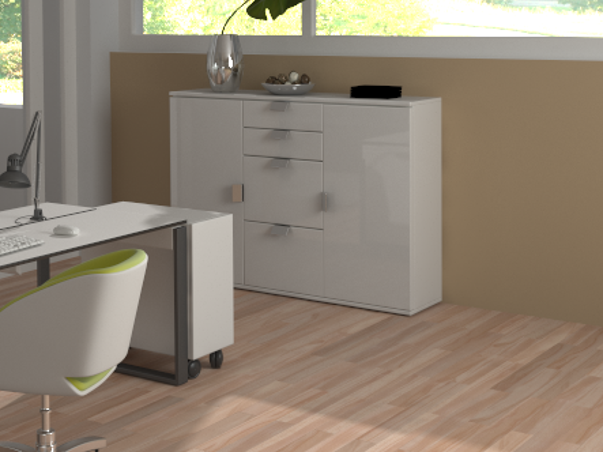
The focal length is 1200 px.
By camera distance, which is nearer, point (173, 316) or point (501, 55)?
point (173, 316)

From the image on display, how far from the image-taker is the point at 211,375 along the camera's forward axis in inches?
208

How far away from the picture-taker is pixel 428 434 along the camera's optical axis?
183 inches

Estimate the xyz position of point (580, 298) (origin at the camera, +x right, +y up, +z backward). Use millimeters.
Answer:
(1365, -341, -6230)

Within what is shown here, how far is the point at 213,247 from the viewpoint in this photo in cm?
519

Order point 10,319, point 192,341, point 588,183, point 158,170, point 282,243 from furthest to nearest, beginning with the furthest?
point 158,170, point 282,243, point 588,183, point 192,341, point 10,319

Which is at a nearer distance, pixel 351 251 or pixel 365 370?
pixel 365 370

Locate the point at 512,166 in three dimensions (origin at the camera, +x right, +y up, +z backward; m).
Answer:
(1.07, 0.31, -6.29)

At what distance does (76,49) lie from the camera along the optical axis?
743 centimetres

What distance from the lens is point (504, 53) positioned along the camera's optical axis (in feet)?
20.7

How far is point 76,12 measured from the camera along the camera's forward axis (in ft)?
24.2

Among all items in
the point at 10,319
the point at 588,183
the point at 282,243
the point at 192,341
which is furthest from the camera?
the point at 282,243

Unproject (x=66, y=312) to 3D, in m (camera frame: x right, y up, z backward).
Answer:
(-0.70, -0.26, -3.60)

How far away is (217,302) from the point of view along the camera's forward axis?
5.26 metres

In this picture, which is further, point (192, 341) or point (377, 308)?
point (377, 308)

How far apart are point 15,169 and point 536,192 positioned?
2.83 meters

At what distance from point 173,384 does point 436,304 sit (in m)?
1.91

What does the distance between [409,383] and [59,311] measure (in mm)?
2051

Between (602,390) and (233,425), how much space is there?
1.58m

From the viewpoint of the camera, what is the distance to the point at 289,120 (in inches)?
255

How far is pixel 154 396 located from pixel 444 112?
2361 mm

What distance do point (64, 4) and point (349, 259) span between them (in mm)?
2459

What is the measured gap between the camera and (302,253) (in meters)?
6.57
